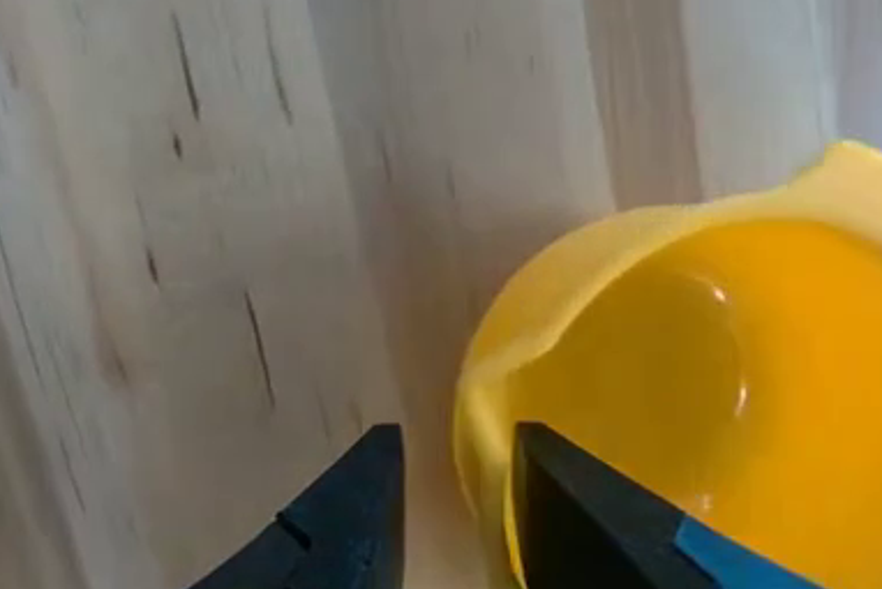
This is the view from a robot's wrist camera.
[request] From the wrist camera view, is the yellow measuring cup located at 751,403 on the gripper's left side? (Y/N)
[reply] N
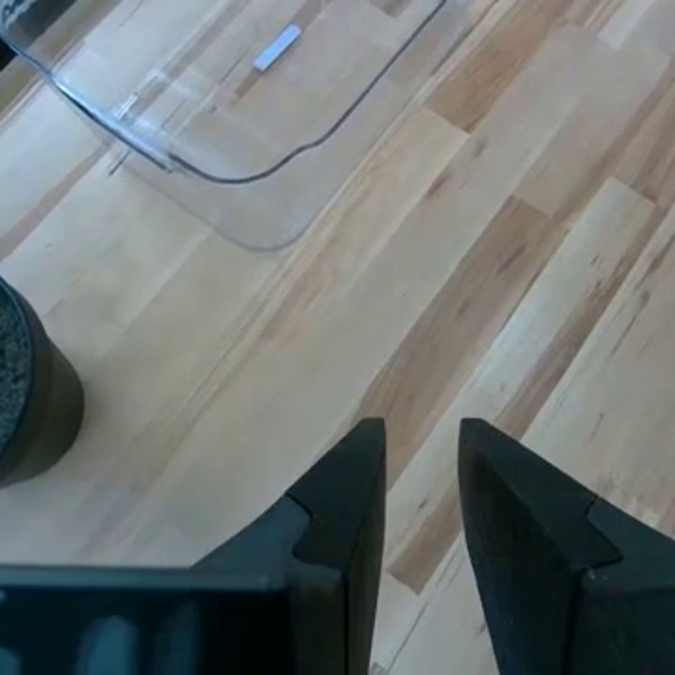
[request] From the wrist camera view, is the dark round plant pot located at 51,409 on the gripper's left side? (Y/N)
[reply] Y
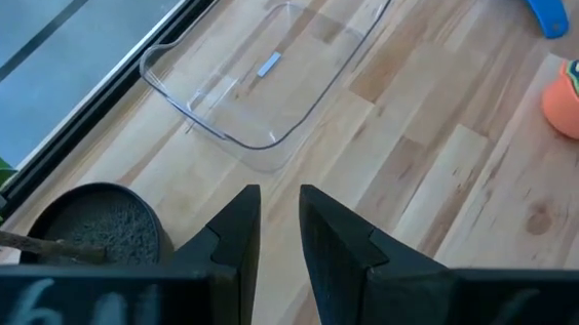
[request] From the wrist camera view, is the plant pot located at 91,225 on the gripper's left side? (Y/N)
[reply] Y
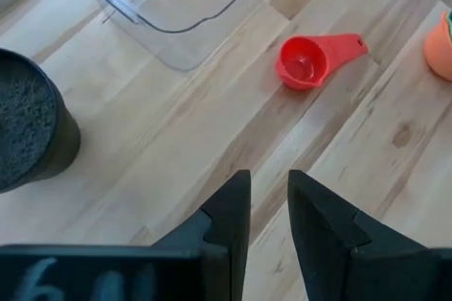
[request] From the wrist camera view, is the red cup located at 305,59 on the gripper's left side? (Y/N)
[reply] N
